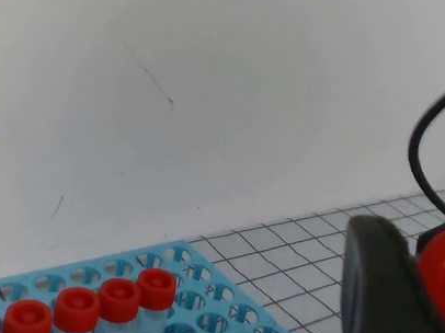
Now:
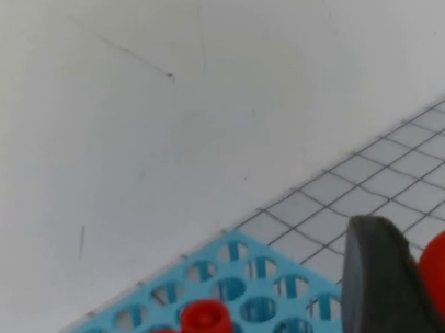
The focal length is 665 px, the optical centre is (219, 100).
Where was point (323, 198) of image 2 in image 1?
[257, 245]
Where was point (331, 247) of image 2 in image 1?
[254, 282]
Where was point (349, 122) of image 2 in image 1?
[295, 191]
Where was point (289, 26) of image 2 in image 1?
[275, 96]
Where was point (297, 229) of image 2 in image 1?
[229, 261]
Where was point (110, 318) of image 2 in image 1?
[68, 272]
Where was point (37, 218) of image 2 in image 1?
[33, 176]
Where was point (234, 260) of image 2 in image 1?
[177, 260]
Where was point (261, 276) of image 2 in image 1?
[196, 278]
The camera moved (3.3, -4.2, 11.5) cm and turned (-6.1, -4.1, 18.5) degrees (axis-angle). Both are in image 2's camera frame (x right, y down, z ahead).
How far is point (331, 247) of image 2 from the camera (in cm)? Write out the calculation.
Match in image 1: (254, 282)
Lens distortion: small
With the camera's turn undone = (254, 282) rotated by (6.1, 4.1, -18.5) degrees = (344, 183)
Shift in y = 183 - 247 = -64 px
Pixels from centre = 183 - 100 = 83 px
Depth = (focal length * move down - pixels from centre * move ahead) / shift = (665 * (-4.2) - 83 * 11.5) / (-64) = (-2793 - 954.5) / (-64) = -3747.5 / (-64) = 58.6 cm
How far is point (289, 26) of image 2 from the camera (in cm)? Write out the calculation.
Match in image 1: (275, 96)
Lens distortion: small
With the camera's turn undone = (275, 96) rotated by (6.1, 4.1, -18.5) degrees = (307, 0)
Shift in y = 0 - 26 = -26 px
Pixels from centre = 0 - 100 = -100 px
Depth = (focal length * move down - pixels from centre * move ahead) / shift = (665 * (-4.2) - (-100) * 11.5) / (-26) = (-2793 - (-1150)) / (-26) = -1643 / (-26) = 63.2 cm
